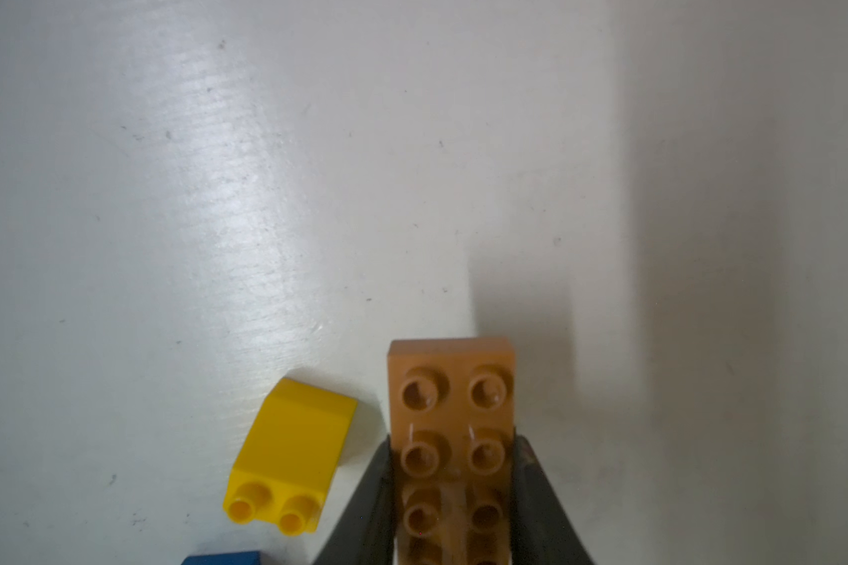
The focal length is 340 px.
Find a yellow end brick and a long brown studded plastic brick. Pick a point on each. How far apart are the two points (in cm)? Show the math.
Yellow end brick: pixel (280, 480), depth ≈ 10.9 cm
Long brown studded plastic brick: pixel (449, 377), depth ≈ 8.5 cm
Difference across the image ≈ 6.7 cm
Depth difference = 10.9 − 8.5 = 2.4 cm
Total distance = √(difference across the image² + depth difference²) = √(6.7² + 2.4²) = 7.1 cm
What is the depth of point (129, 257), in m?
0.120
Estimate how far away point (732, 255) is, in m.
0.138
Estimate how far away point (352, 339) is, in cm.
13.3
